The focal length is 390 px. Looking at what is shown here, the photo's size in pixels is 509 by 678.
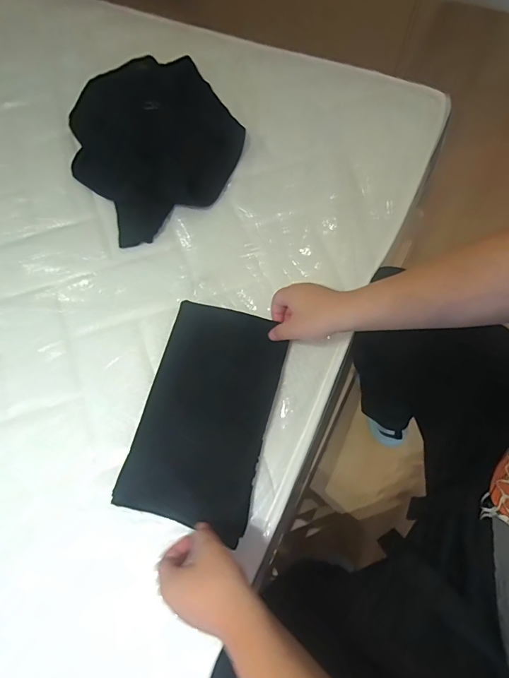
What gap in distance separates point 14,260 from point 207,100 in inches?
17.19

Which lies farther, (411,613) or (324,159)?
(324,159)

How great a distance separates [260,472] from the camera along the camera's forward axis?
533 millimetres

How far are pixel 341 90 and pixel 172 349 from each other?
0.56 m

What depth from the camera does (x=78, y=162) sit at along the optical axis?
0.68 meters

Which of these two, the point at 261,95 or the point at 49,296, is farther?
the point at 261,95

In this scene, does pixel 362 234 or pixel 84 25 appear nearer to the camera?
pixel 362 234

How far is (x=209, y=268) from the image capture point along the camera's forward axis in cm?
62.8

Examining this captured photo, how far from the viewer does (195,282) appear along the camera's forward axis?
615mm

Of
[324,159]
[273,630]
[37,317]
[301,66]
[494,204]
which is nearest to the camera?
[273,630]

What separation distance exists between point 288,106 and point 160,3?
105.5 centimetres

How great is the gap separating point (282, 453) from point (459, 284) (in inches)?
12.51

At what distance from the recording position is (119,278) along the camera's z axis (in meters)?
0.62

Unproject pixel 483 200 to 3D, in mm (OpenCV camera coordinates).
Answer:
(1015, -611, 1745)

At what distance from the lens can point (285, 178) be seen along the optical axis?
0.67 metres

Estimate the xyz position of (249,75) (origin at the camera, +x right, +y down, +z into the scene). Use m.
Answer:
(-0.010, -0.493, 0.736)

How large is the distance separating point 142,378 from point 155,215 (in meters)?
0.27

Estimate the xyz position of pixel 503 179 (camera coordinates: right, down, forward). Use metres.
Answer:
(1.075, -0.691, 1.702)

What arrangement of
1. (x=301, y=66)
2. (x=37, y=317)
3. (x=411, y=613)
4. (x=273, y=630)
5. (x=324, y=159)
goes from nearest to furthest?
(x=273, y=630) → (x=411, y=613) → (x=37, y=317) → (x=324, y=159) → (x=301, y=66)

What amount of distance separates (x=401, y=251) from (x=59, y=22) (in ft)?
2.77

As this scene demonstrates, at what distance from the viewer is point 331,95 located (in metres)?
0.72

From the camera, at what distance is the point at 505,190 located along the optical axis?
172.1cm

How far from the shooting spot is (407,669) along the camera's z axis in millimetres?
395
